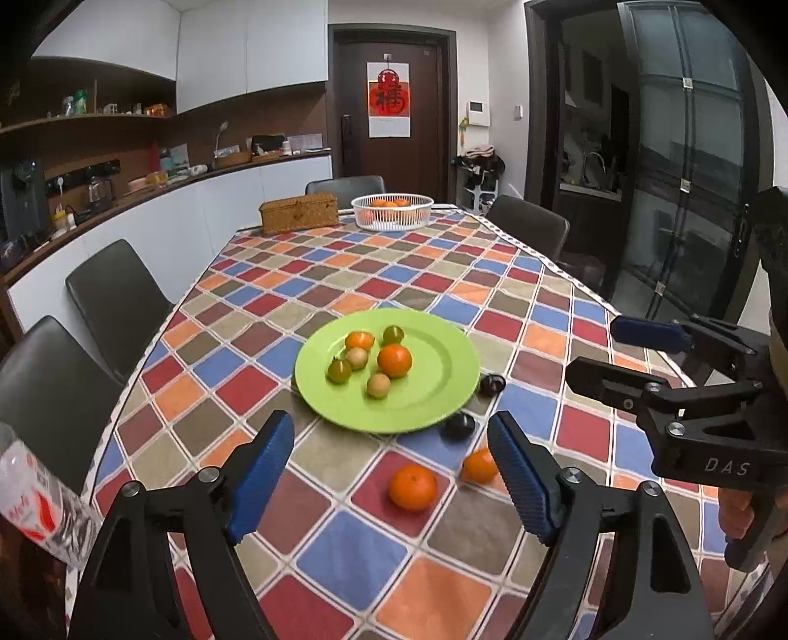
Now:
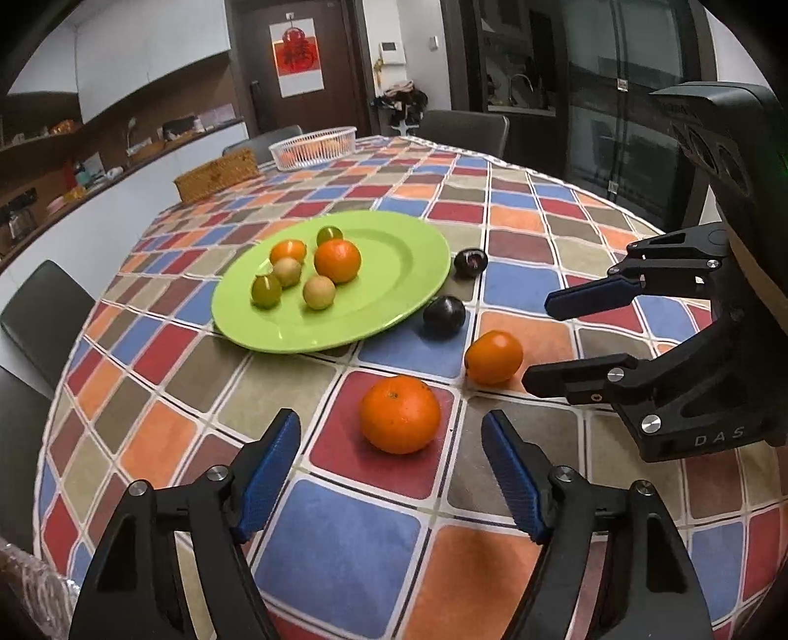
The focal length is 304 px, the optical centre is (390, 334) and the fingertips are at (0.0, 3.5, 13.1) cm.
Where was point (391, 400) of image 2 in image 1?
[409, 473]
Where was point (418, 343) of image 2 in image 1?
[437, 440]
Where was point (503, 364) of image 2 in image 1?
[485, 471]
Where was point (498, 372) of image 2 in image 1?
[481, 475]
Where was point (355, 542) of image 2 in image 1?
[368, 554]
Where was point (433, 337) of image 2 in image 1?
[449, 438]
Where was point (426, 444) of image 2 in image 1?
[424, 507]
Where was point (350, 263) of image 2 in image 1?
[403, 365]
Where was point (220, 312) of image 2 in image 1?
[301, 378]
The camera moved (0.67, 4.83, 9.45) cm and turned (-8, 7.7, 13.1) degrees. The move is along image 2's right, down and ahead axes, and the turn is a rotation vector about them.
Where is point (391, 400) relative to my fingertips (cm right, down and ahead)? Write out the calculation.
Same point in image 1: (409, 473)
Lens distortion: too large to triangulate
Estimated depth ~ 13.5 cm
Right of the camera = (x - centre x) * depth / focal length = (391 - 390) * 13.5 / 304 = 0.0 cm
Down from the camera = (y - centre y) * depth / focal length = (400 - 334) * 13.5 / 304 = 2.9 cm
From the fingertips = (right, down, depth) - fingertips = (0.0, 2.9, 13.5) - (0.0, 3.5, 13.1) = (0.0, -0.6, 0.4) cm
Is that point where the fingertips would close? maybe
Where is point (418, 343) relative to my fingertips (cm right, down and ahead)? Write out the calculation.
Same point in image 1: (437, 440)
Lens distortion: too large to triangulate
Estimated depth ~ 20.0 cm
Right of the camera = (x - centre x) * depth / focal length = (418 - 390) * 20.0 / 304 = 1.8 cm
Down from the camera = (y - centre y) * depth / focal length = (343 - 334) * 20.0 / 304 = 0.6 cm
From the fingertips = (right, down, depth) - fingertips = (1.8, 0.6, 20.0) - (0.0, 3.5, 13.1) = (1.8, -2.9, 6.9) cm
Is that point where the fingertips would close? no
